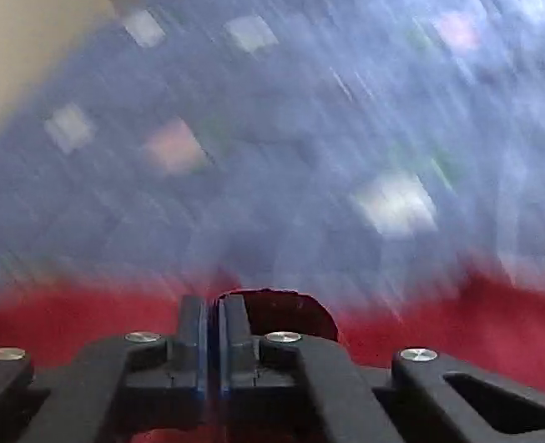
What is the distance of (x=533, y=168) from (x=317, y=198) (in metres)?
0.15

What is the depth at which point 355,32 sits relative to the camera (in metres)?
0.66

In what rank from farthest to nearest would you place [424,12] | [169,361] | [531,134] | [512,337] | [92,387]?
[424,12], [531,134], [512,337], [169,361], [92,387]

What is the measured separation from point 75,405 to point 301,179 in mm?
405

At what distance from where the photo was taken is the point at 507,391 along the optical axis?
0.08m

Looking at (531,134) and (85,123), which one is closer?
(531,134)

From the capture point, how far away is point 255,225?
0.45 meters

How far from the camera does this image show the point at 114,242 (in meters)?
0.47

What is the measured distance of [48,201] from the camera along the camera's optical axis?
1.801 ft

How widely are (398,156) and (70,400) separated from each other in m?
0.41

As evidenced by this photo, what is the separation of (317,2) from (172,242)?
0.44 metres

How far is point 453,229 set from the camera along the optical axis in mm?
376

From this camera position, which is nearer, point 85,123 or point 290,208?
point 290,208

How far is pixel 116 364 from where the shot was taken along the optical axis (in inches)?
3.55

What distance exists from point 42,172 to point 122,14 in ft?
1.48

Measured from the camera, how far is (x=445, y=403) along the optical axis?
0.08m

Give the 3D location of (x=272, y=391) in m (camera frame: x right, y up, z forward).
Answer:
(0.000, -0.027, 0.097)

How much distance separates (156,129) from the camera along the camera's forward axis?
59.9cm

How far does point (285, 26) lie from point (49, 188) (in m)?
0.34

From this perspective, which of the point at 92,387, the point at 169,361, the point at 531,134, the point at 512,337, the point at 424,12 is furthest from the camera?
the point at 424,12

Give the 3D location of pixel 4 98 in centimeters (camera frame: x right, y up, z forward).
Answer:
(-73.1, 33.0, 157.1)

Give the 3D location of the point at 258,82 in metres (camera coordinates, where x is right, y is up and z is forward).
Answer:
(-0.014, 0.141, 0.622)

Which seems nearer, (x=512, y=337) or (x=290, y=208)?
(x=512, y=337)
